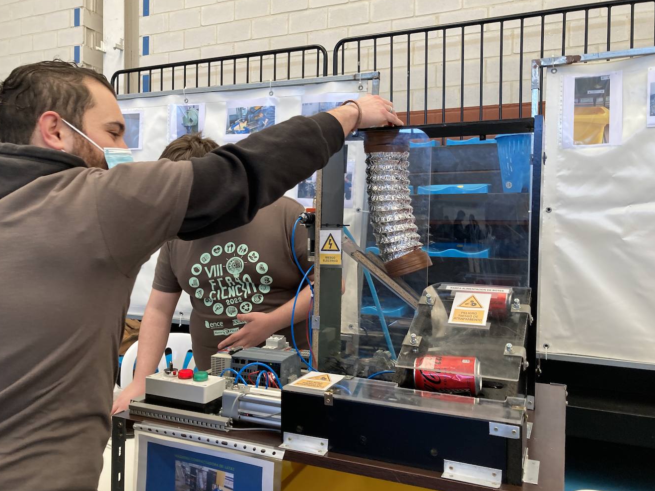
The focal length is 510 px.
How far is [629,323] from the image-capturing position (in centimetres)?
206

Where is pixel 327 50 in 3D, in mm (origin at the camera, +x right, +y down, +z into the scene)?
(0, -1346, 3489)

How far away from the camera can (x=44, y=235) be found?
2.32 ft

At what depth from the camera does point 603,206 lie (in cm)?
211

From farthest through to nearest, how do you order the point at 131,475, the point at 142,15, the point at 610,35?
the point at 142,15, the point at 610,35, the point at 131,475

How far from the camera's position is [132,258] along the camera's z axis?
770mm

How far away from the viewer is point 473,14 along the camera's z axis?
3.05m

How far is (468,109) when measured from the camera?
306 centimetres

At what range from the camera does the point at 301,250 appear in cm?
155

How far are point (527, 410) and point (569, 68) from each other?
67.1 inches

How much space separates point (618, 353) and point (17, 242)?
2169 millimetres

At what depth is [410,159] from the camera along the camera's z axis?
1216mm

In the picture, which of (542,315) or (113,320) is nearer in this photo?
(113,320)

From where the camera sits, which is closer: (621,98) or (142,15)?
(621,98)

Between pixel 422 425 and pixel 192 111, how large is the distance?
97.0 inches

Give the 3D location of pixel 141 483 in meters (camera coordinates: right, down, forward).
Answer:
(-0.35, 0.45, 0.96)

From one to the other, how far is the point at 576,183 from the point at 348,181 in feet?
4.39

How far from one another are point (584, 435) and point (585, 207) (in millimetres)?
948

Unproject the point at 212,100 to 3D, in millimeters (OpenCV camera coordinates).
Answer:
(-634, -798, 2779)

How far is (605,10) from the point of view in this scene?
275 centimetres

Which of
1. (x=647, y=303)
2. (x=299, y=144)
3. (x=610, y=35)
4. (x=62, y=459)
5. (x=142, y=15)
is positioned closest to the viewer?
(x=62, y=459)

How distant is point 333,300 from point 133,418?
0.51 metres

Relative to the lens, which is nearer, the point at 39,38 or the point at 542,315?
the point at 542,315
